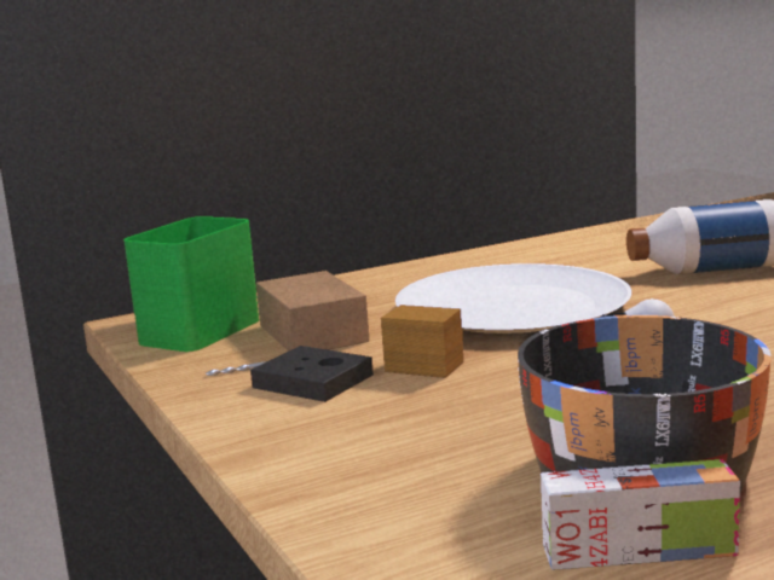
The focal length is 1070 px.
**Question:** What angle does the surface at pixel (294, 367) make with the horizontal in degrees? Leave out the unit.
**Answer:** 2

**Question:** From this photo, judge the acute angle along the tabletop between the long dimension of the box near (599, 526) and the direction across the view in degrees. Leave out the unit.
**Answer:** 2

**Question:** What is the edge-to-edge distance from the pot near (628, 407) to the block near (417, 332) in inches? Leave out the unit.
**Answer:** 5.2

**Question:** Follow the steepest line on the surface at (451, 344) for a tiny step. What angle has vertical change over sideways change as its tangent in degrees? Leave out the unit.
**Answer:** 90

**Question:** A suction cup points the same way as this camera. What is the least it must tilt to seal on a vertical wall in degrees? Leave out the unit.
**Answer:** 15

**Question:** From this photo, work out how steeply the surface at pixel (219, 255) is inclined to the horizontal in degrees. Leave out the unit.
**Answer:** 90

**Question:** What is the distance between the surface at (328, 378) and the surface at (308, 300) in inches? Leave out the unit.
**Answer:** 4.7

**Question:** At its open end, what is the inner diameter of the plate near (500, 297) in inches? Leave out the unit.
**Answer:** 7.6

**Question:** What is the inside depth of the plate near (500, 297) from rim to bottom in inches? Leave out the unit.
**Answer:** 0.5

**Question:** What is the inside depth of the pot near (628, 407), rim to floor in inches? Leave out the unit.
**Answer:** 2.7

